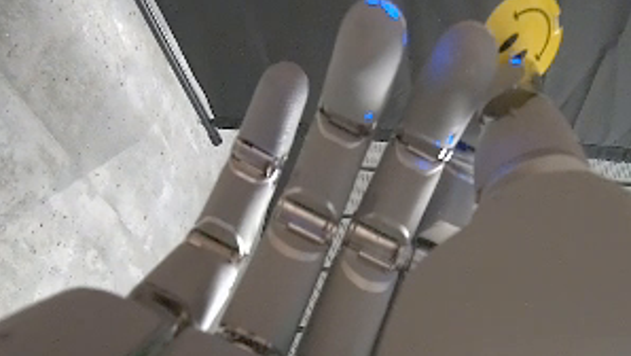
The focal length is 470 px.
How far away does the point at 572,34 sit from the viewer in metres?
0.644

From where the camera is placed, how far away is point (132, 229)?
0.913 metres

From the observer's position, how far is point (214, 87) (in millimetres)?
910

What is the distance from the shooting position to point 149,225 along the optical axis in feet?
3.157

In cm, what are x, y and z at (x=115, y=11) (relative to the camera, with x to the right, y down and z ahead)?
(-32.3, -24.3, 85.8)

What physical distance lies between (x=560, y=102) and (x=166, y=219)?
0.779 metres

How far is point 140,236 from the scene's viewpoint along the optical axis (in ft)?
3.075

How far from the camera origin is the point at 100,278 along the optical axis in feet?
2.721

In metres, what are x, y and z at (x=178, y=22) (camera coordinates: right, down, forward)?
(-0.212, -0.221, 0.819)

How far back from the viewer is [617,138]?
0.744m

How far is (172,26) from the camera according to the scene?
32.66 inches

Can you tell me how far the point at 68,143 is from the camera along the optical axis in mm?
764

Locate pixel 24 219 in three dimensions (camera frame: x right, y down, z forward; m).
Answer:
(-0.395, 0.058, 0.683)
